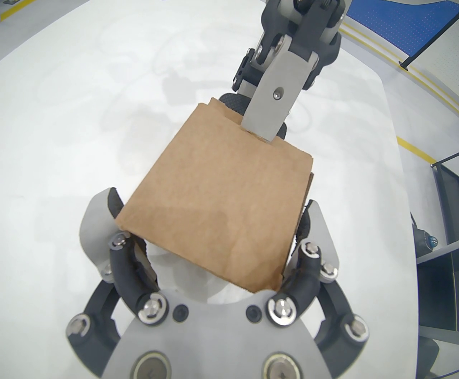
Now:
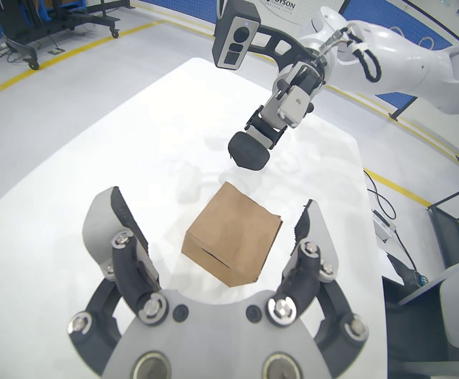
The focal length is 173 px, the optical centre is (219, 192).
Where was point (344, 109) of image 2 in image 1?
[352, 54]
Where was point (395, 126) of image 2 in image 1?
[405, 76]
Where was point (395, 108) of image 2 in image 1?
[406, 56]
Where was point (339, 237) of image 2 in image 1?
[364, 202]
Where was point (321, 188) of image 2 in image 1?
[341, 138]
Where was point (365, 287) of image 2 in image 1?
[394, 263]
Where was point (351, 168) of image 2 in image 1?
[375, 112]
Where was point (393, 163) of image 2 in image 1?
[401, 117]
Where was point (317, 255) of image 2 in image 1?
on the gripper
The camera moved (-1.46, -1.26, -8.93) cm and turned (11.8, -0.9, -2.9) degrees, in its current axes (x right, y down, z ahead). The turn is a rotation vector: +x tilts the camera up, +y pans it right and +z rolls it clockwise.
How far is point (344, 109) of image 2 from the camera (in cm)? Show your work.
Match in image 1: (352, 54)
Lens distortion: too large to triangulate
Estimated depth ≈ 210.8 cm
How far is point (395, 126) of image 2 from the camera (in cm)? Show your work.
Match in image 1: (405, 76)
Lens distortion: too large to triangulate
Estimated depth ≈ 228.8 cm
